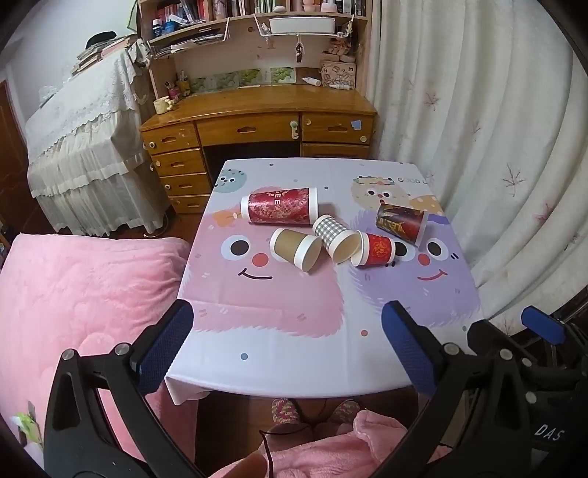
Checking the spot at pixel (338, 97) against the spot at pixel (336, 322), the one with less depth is the spot at pixel (336, 322).
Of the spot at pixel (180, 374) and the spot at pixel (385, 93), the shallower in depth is the spot at pixel (180, 374).
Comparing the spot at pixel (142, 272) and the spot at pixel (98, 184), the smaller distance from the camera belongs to the spot at pixel (142, 272).
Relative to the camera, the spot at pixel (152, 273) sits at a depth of 69.6 centimeters.
